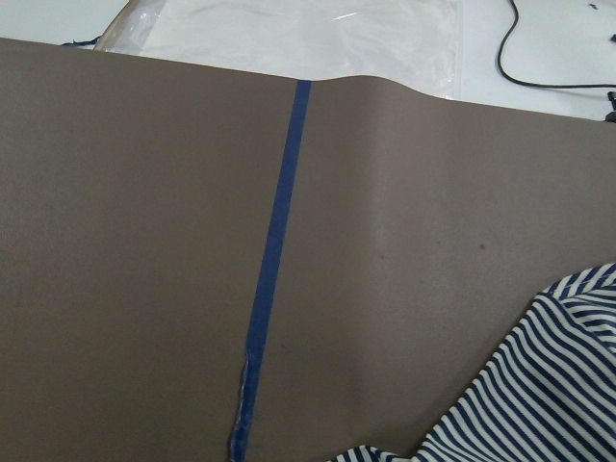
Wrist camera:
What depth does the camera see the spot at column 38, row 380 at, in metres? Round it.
0.22 metres
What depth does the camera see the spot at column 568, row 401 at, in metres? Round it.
0.22 metres
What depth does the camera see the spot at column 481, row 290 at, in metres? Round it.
0.25 metres
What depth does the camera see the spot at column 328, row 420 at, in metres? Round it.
0.21 metres
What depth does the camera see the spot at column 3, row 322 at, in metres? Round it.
0.23 metres
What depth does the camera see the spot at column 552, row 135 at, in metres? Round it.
0.31 metres
